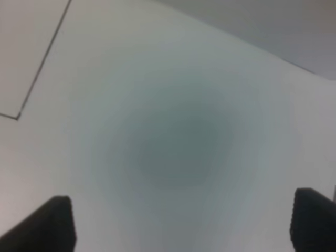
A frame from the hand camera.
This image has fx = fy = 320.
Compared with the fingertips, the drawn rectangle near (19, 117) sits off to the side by 18.3 centimeters to the left.
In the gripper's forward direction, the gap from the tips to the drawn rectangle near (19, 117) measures 26.5 centimeters.
